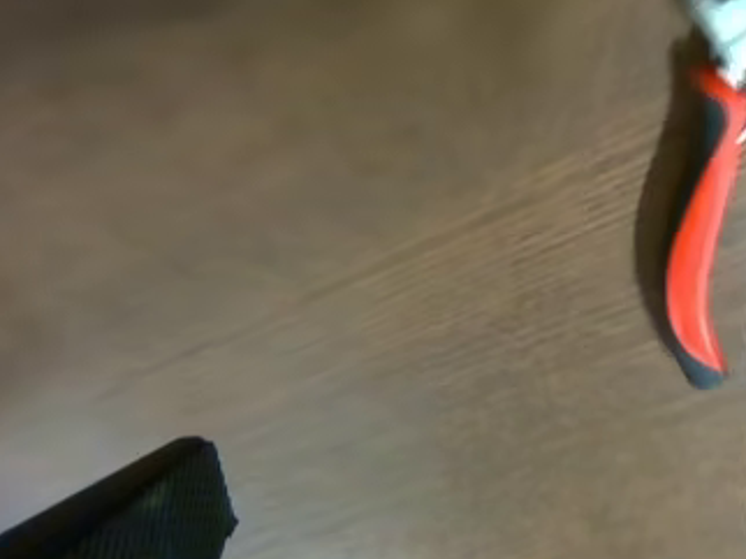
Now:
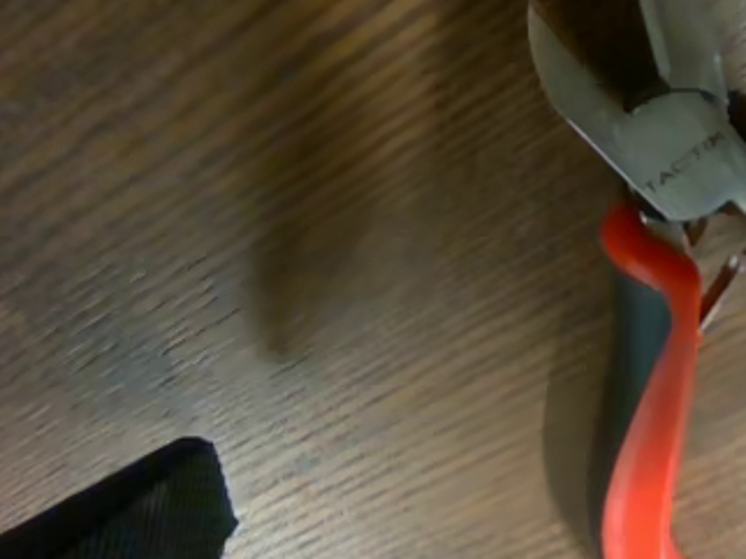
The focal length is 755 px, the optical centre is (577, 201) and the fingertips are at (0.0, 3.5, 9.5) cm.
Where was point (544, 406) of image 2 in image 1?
[640, 196]
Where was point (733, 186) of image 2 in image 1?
out of view
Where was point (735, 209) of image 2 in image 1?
out of view
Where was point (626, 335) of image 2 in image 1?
[702, 130]
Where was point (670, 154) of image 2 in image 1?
[741, 26]
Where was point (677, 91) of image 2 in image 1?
out of view
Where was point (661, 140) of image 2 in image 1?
[737, 17]
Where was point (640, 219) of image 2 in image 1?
[717, 70]
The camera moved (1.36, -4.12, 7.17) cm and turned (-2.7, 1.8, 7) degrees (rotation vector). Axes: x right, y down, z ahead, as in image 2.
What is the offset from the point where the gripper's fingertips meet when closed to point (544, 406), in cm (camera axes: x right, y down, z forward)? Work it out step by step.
Same point in image 1: (640, 196)
Lens distortion: small
Corrected for the turn = (640, 196) rotated by (2.7, -1.8, -7) degrees = (613, 154)
Disparity in y = 154 - 406 = -252 px
Pixels from centre = 154 - 201 = -47 px
Depth = (focal length * move down - pixels from centre * move ahead) / disparity = (755 * (-4.12) - (-47) * 7.17) / (-252) = (-3110.6 - (-336.99)) / (-252) = -2773.61 / (-252) = 11.0 cm
Right of the camera = (x - centre x) * depth / focal length = (544 - 577) * 11.0 / 755 = -0.5 cm
Down from the camera = (y - centre y) * depth / focal length = (406 - 201) * 11.0 / 755 = 3.0 cm
Offset = (right, down, depth) - fingertips = (-0.5, 3.0, 11.0) - (0.0, 3.5, 9.5) = (-0.5, -0.5, 1.5) cm
If I closed now, would that point be between the fingertips? no
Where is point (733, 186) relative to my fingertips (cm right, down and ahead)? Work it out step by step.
Same point in image 1: out of view, so can't triangulate
Depth ≈ 8.2 cm
Right of the camera = (x - centre x) * depth / focal length = (733 - 577) * 8.2 / 755 = 1.7 cm
Down from the camera = (y - centre y) * depth / focal length = (186 - 201) * 8.2 / 755 = -0.2 cm
Offset = (right, down, depth) - fingertips = (1.7, -0.2, 8.2) - (0.0, 3.5, 9.5) = (1.7, -3.7, -1.3) cm
If I closed now, would that point be between the fingertips? no
